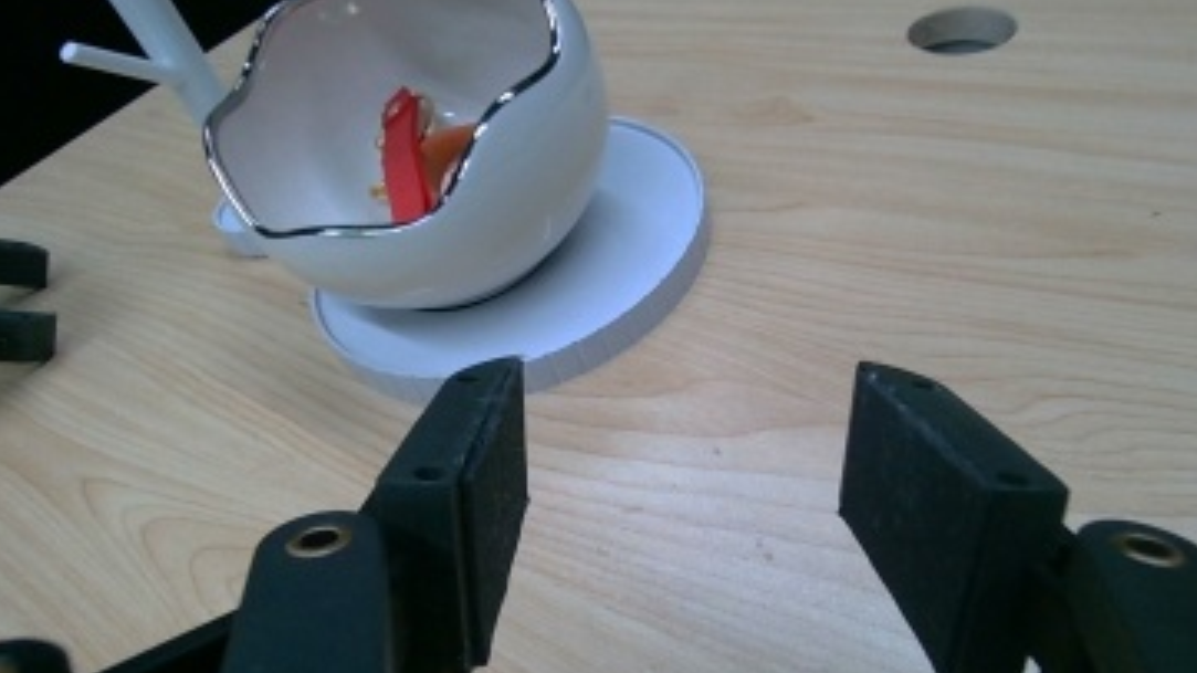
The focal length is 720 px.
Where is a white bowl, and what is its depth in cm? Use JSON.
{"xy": [492, 51], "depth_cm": 28.0}
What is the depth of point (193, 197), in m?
0.41
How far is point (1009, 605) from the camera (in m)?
0.07
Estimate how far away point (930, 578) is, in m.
0.08
